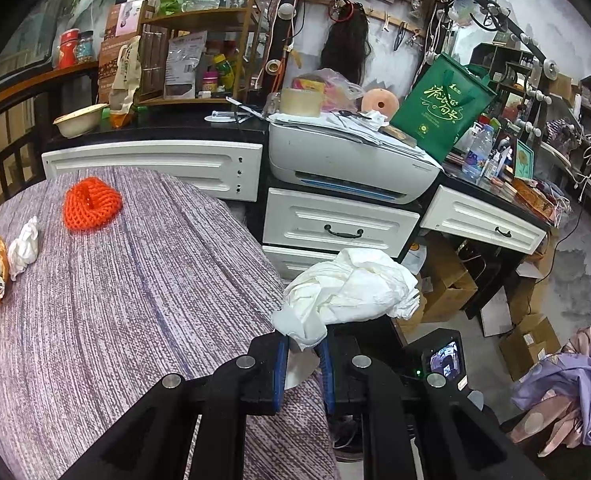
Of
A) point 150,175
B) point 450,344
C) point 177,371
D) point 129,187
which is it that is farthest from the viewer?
point 150,175

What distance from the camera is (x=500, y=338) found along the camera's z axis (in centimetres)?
103.4

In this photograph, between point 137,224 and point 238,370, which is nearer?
point 238,370

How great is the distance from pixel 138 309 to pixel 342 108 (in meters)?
0.67

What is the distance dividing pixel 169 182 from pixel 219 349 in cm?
28.3

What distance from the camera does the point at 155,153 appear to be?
0.50 m

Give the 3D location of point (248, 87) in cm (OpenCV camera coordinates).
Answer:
(-15.9, -50.6, 68.3)

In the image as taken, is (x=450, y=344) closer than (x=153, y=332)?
No

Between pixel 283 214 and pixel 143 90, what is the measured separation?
0.67 m

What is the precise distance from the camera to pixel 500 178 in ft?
2.50

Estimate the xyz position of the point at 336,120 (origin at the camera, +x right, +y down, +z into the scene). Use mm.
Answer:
(92, -277, 509)

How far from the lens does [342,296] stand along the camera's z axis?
113mm

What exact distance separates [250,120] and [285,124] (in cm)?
15.1

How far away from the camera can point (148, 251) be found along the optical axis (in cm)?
22.7

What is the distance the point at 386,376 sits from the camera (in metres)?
0.07

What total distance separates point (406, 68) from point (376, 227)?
664mm

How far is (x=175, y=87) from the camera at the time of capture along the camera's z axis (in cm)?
57.8

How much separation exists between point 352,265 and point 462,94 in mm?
691

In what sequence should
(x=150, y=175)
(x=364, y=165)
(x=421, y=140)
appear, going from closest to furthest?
(x=150, y=175), (x=364, y=165), (x=421, y=140)

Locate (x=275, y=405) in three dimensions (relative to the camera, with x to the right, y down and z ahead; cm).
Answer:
(-0.7, 5.0, 6.1)

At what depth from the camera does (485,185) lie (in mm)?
620

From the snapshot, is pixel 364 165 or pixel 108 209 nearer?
pixel 108 209

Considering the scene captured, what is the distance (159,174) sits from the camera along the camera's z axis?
0.36 metres
